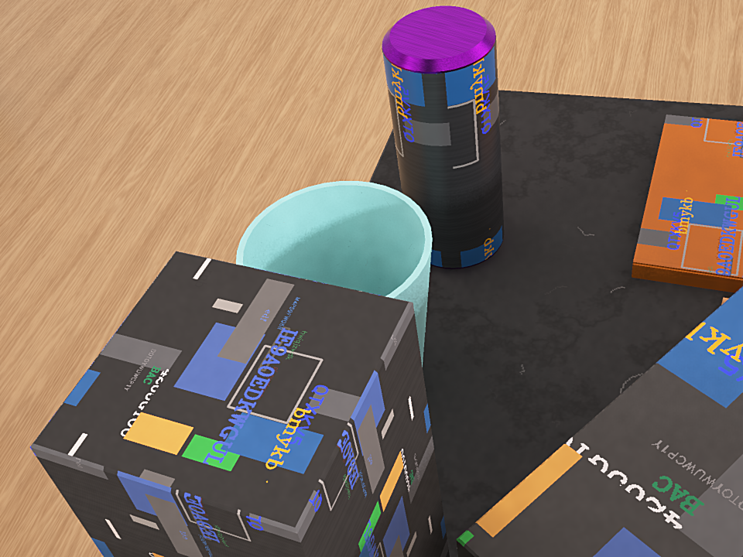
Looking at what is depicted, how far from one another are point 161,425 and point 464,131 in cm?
26.4

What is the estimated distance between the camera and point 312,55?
2.274 meters

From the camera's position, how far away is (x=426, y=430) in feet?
0.930

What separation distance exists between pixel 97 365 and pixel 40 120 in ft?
7.021

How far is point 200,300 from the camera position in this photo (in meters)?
0.258

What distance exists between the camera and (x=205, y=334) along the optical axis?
0.249m

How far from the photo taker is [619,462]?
1.016 ft

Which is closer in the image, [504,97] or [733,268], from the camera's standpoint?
[733,268]

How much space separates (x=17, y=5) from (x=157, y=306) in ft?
8.735

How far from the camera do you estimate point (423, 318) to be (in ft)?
1.408

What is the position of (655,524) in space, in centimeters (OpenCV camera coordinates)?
(8.7, 7.5, 29.3)

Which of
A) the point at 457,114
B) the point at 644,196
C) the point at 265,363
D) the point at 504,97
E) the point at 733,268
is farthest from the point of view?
the point at 504,97

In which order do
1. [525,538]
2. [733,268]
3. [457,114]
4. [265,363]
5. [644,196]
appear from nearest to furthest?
[265,363] < [525,538] < [457,114] < [733,268] < [644,196]

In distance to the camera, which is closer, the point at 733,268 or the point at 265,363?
the point at 265,363

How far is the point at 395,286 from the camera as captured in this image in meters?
0.466

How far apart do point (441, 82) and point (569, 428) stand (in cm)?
16.9

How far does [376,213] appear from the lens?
445mm

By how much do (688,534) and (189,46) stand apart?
7.393 feet

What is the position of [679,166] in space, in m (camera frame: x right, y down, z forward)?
(0.174, -0.063, 0.541)

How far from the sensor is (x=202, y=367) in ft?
0.791

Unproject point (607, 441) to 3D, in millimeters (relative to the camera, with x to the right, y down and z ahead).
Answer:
(78, 54, 316)

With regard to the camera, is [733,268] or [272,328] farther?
[733,268]

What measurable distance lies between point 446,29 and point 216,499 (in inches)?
11.43
